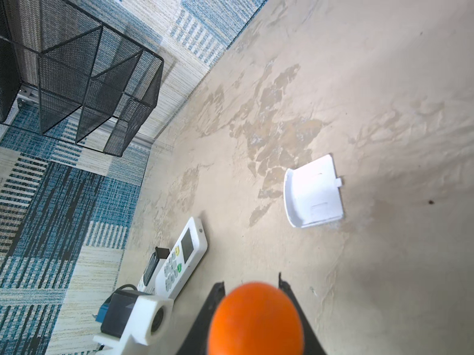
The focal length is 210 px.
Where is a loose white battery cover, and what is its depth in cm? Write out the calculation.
Pixel: (313, 191)
Edges: (306, 164), (321, 224)
Apparent size = sqrt((321 - 306)^2 + (224 - 164)^2) = 62 px
Physical size: about 4.9 cm
Depth = focal length * physical size / apparent size = 210 * 4.9 / 62 = 16.6 cm
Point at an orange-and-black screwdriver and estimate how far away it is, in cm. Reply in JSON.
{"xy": [255, 324], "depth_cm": 5.5}
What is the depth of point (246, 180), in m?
0.24
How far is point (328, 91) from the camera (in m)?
0.18
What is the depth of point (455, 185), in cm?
10.3
